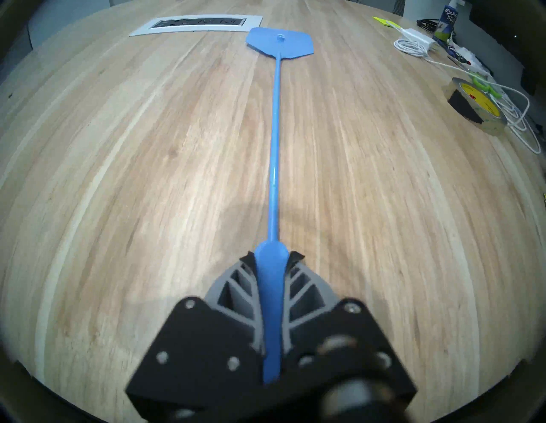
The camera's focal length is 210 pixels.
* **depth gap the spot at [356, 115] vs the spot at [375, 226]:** 6.7 cm.
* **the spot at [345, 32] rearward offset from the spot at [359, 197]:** 21.0 cm.
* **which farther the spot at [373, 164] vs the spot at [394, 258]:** The spot at [373, 164].
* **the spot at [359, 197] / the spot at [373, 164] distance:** 4.1 cm.
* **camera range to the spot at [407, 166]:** 17.5 cm.
